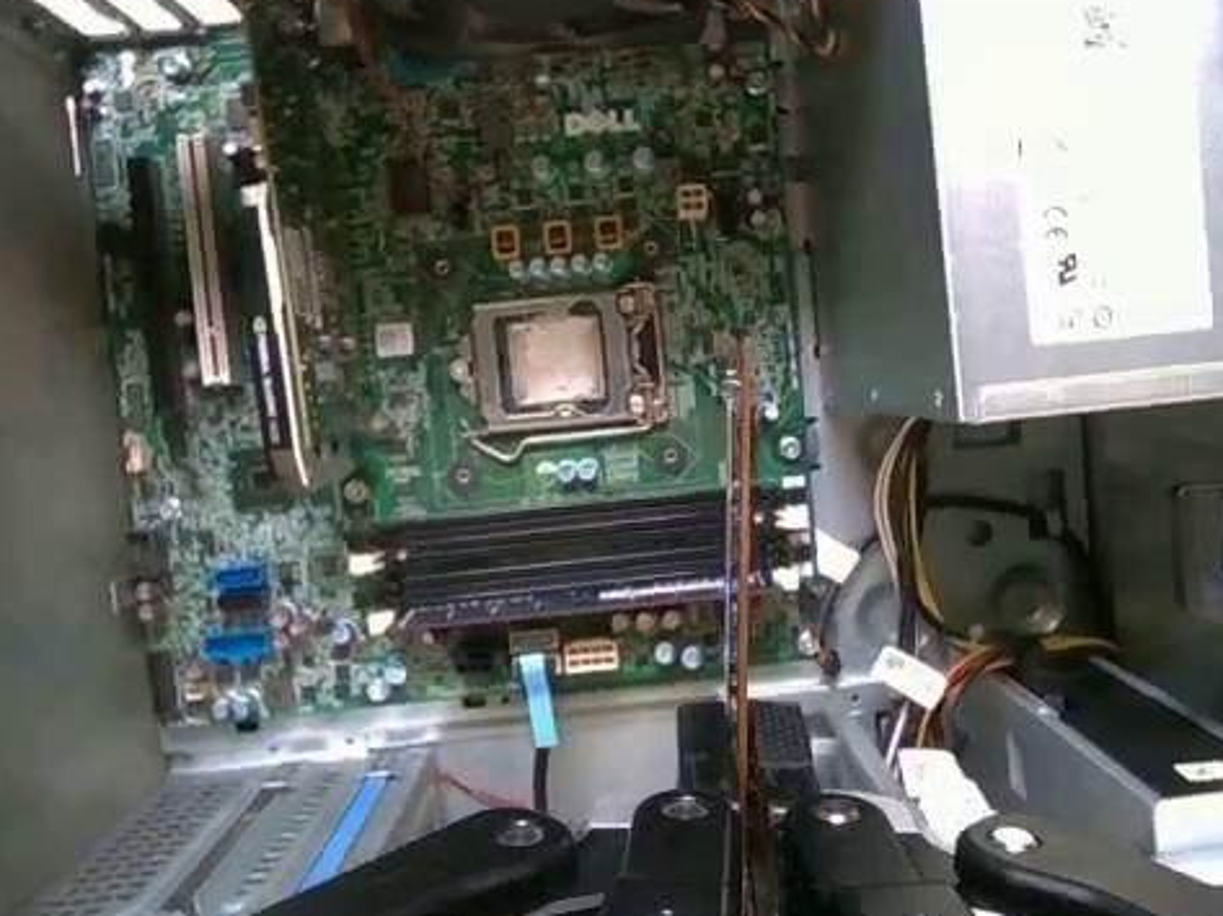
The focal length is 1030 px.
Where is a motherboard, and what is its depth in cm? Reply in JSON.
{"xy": [433, 311], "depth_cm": 36.7}
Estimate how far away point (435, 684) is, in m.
0.373
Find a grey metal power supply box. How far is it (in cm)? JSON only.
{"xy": [1048, 164], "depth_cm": 22.9}
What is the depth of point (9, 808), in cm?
28.1
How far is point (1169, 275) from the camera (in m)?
0.231
